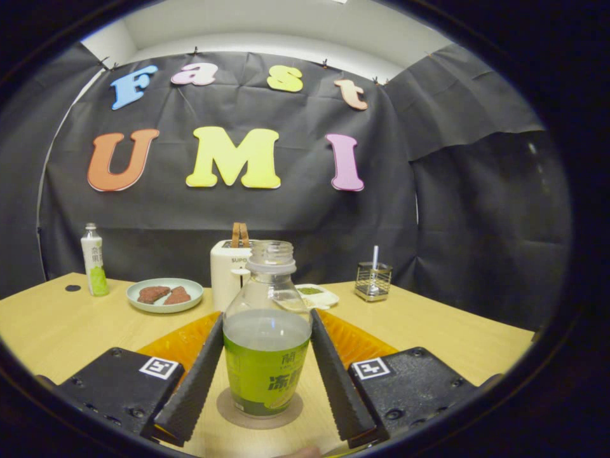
The difference in camera distance, point 284,214 minus the orange ribbed mat at 176,343, is 24.7 in.
The difference in camera distance, point 272,158 minus the white toaster at 229,273, is 14.2 in.
The difference in camera distance, point 304,132 minus the bottle at 266,337, is 26.3 in.
The difference in camera distance, point 247,112 minus point 301,360, is 22.5 in.
The difference in camera distance, point 198,91 minus the pale green plate at 164,296, is 7.8 in.
Relative to the camera, the small white dish at 318,296 sits at a depth of 20.1 in.
